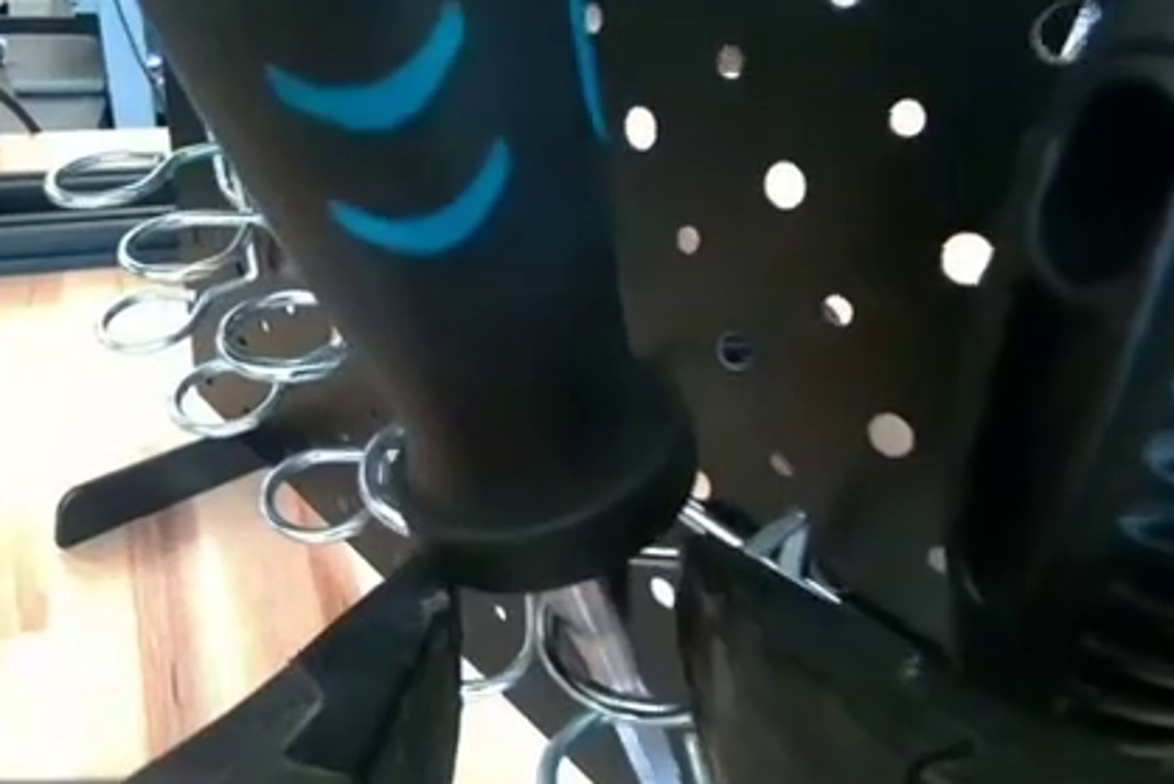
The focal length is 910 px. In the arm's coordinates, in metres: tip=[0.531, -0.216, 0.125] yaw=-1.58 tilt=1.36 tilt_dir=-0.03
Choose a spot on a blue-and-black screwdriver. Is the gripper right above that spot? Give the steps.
Blue-and-black screwdriver: pixel (422, 214)
Spot straight below the gripper: (563, 589)
Offset right in the picture ≈ -0.019 m
Offset up in the picture ≈ -0.014 m (as if seen from straight overhead; perspective puts the point's pixel above the landing spot)
Picture right, in the arm's axes = (cos(yaw), sin(yaw)) = (cos(-1.58), sin(-1.58)) = (-0.009, -1.000)
Picture up, in the arm's axes = (-sin(yaw), cos(yaw)) = (1.000, -0.009)
Move = offset right * picture right + offset up * picture up = -0.019 * (-0.009, -1.000) + (-0.014) * (1.000, -0.009) = (-0.014, 0.019) m
Goal = tip + move = (0.531, -0.216) + (-0.014, 0.019) = (0.517, -0.197) m
Length of the move = sqrt((-0.014)^2 + 0.019^2) = 0.024 m
Lined up (within 0.02 m)? 0.024 >= 0.02, so no
